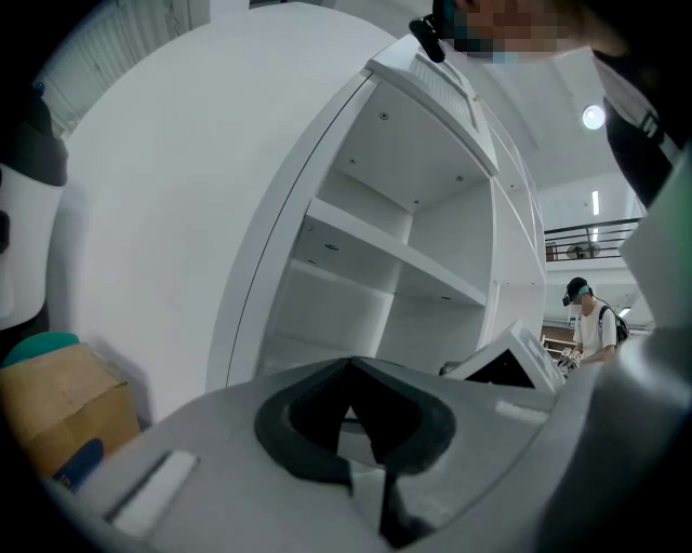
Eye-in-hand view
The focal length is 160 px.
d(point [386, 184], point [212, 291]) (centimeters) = 43.4
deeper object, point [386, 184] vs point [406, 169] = point [386, 184]
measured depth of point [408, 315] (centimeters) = 31.7
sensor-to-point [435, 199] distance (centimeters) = 32.9
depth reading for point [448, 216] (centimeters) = 29.6
